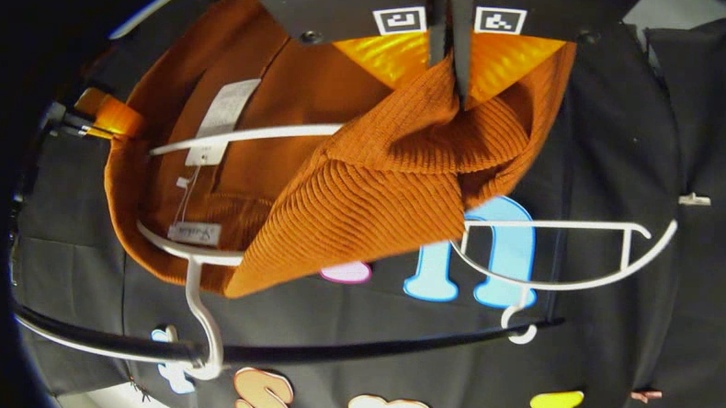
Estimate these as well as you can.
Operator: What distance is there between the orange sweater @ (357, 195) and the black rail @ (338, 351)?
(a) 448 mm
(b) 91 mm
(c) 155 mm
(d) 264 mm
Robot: c
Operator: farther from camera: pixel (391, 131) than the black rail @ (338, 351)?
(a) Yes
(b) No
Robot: b
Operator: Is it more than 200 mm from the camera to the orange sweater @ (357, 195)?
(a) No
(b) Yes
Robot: a
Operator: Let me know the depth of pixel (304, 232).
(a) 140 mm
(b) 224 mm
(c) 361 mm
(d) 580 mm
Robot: a
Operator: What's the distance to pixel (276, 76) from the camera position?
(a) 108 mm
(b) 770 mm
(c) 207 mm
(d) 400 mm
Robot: c
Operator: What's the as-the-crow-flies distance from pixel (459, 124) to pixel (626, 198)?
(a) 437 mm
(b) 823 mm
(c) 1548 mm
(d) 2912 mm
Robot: b
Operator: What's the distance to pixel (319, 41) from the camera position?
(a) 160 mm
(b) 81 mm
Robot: b
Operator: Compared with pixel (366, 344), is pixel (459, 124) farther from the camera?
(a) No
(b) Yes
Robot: a
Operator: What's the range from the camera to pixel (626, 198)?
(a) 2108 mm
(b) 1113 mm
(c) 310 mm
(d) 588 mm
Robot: d
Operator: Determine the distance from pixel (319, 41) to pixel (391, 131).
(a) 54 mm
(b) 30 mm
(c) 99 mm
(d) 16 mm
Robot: a
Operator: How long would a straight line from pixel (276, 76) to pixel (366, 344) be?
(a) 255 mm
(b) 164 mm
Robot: a
